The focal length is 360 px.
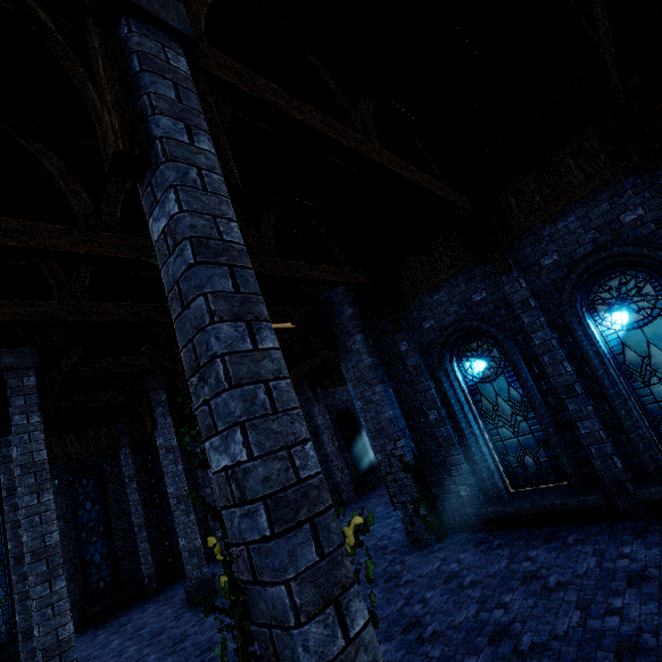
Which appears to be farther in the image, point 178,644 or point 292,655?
point 178,644

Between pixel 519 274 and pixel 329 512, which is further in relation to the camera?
pixel 519 274

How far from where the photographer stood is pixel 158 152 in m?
2.44

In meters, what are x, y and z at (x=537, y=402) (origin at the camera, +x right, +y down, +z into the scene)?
(4.29, 1.50, 7.61)

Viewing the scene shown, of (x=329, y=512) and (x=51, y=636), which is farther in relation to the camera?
(x=51, y=636)

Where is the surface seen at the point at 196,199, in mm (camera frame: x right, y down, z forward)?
(-890, -857, 2411)

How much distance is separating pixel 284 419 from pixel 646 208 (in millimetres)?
7886

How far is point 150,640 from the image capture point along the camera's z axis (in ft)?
29.8

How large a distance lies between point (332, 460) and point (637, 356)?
14.1m

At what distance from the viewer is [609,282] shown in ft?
24.0

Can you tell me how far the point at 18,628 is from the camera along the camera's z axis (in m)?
8.03

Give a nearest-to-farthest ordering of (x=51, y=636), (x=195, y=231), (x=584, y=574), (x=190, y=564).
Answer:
1. (x=195, y=231)
2. (x=584, y=574)
3. (x=51, y=636)
4. (x=190, y=564)

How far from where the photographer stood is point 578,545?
6536 millimetres

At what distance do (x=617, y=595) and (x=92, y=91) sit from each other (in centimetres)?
795

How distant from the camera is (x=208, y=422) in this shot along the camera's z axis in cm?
209

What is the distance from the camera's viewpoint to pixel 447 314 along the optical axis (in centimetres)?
914

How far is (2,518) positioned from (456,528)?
1497 centimetres

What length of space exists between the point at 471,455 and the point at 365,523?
24.2ft

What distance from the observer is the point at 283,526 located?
5.88 feet

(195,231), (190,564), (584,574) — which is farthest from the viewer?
(190,564)

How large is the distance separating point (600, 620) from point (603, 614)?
0.13 m

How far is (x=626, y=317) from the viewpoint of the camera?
281 inches

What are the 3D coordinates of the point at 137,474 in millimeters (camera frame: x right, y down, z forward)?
(-8374, 6231, 15309)
